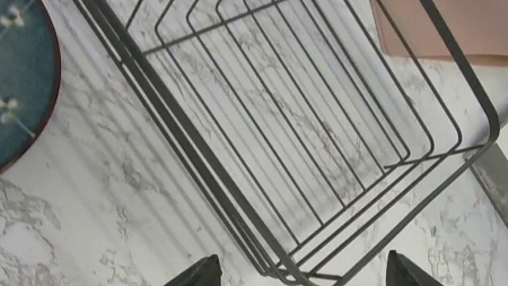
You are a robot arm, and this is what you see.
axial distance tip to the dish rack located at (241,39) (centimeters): 30.0
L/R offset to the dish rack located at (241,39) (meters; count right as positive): -0.059
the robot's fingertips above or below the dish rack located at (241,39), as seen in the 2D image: below
